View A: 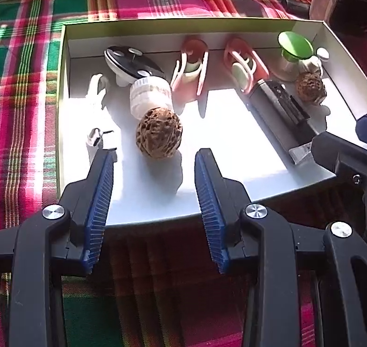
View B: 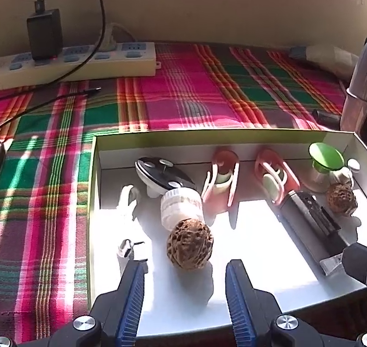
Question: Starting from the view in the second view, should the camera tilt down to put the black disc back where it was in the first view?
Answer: yes

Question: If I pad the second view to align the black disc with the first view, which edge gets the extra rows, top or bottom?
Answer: bottom

